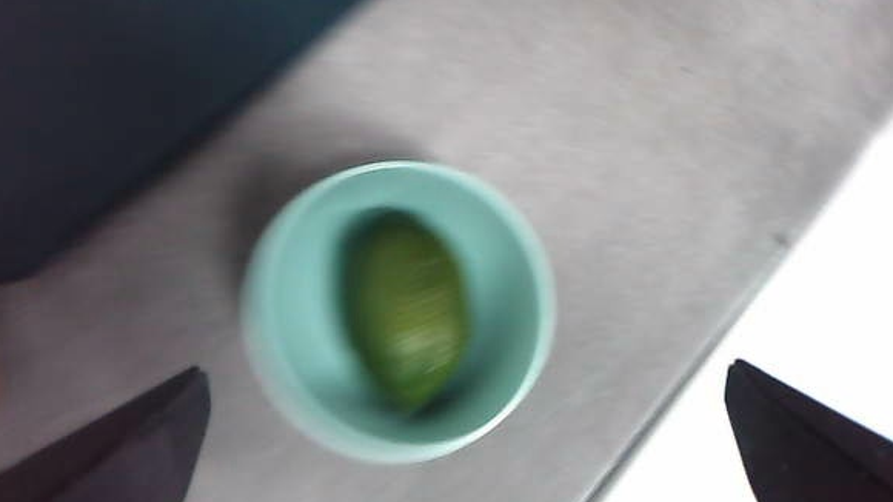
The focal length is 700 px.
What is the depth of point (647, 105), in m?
0.388
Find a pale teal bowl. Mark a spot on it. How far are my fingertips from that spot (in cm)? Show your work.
Where the fingertips would meet: at (475, 382), depth ≈ 12.3 cm
Pale teal bowl: at (307, 356), depth ≈ 30.4 cm
Forward = object depth − fingertip depth = 30.4 − 12.3 = 18.1 cm
Right of the fingertips ≈ -7.2 cm
Down from the fingertips ≈ 3.2 cm
Straight-line distance = √(forward² + right² + down²) = √(18.1² + (-7.2)² + 3.2²) = 19.7 cm
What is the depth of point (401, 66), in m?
0.364
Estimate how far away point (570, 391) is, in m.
0.346
